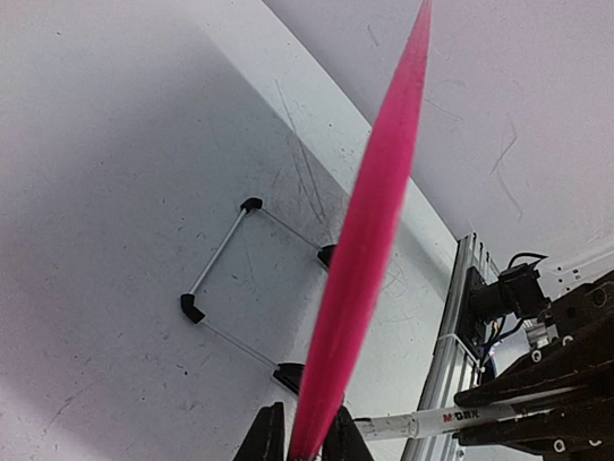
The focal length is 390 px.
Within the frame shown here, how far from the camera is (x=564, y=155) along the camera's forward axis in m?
0.608

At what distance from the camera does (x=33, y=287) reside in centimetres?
22.1

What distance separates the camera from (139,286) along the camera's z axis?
0.281 metres

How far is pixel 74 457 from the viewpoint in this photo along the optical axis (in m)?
0.188

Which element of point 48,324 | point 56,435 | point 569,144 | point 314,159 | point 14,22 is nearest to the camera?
point 56,435

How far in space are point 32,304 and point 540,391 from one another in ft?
0.967

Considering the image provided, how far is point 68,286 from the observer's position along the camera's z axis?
24.0 centimetres

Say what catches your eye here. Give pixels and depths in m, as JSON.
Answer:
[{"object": "marker", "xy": [453, 417], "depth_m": 0.121}]

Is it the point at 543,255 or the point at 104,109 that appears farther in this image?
the point at 543,255

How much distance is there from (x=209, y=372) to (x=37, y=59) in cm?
33.6

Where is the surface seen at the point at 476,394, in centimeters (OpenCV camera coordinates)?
(6.2, 6.1, 12.4)

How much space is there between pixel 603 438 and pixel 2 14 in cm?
55.9

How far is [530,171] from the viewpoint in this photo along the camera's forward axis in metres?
0.652

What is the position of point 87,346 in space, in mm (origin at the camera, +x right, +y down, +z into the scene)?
(-152, 81, 231)

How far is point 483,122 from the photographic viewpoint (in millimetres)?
652

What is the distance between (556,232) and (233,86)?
0.669 metres

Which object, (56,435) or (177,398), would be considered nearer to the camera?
(56,435)

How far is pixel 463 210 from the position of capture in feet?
2.452
